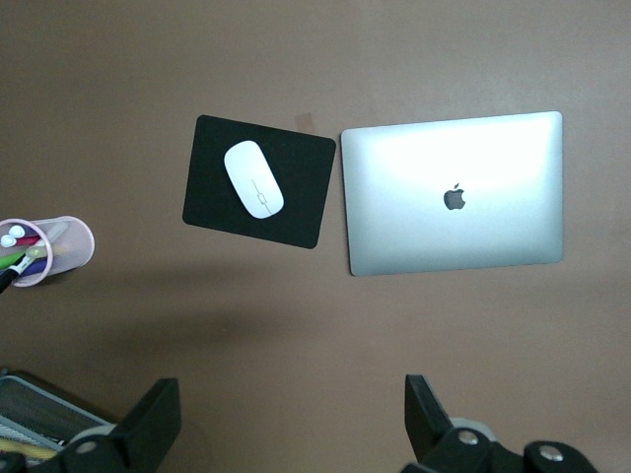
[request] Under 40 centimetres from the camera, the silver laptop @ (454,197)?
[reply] nope
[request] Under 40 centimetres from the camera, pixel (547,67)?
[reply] nope
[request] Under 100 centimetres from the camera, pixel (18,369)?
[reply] yep
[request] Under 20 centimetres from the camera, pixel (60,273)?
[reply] nope
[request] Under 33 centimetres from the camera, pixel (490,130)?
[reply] nope
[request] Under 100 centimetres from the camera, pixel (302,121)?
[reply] yep
